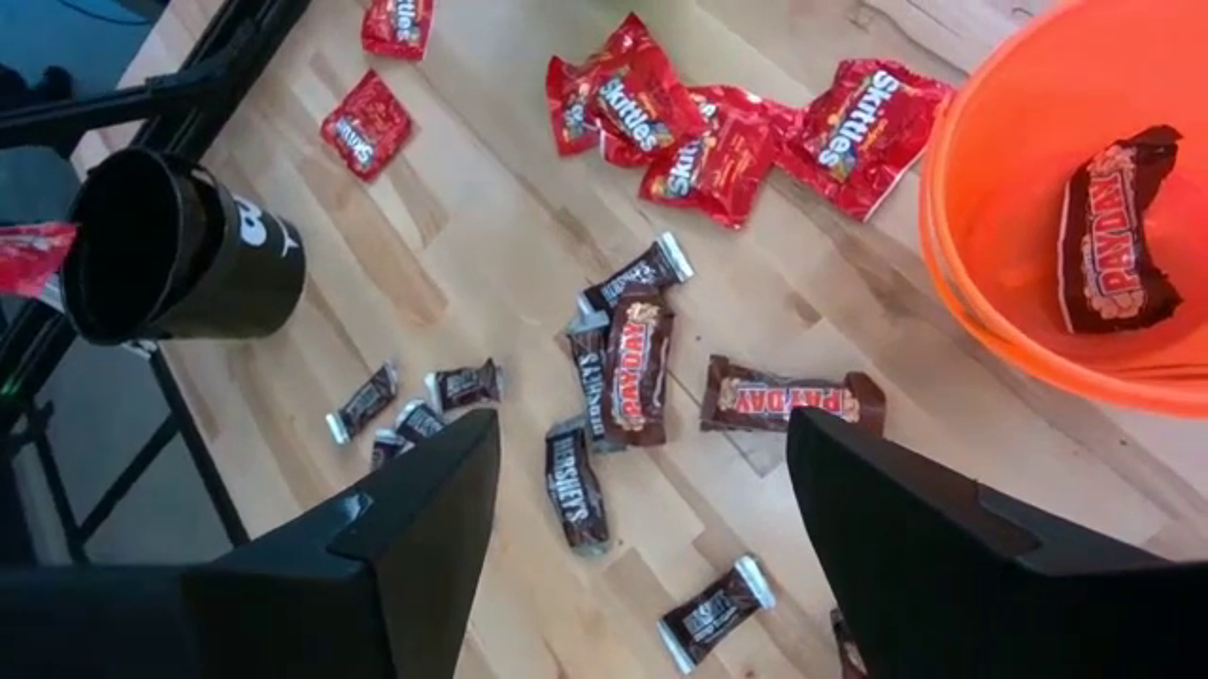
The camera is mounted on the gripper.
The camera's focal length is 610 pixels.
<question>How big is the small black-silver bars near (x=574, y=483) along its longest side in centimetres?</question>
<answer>8.1 cm</answer>
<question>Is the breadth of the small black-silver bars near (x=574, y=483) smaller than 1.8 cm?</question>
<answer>nope</answer>
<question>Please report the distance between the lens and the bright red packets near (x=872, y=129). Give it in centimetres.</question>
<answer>32.8 cm</answer>
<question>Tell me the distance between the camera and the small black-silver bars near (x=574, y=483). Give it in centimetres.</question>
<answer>37.5 cm</answer>
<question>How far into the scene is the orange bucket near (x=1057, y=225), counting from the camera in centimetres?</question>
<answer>29.5 cm</answer>
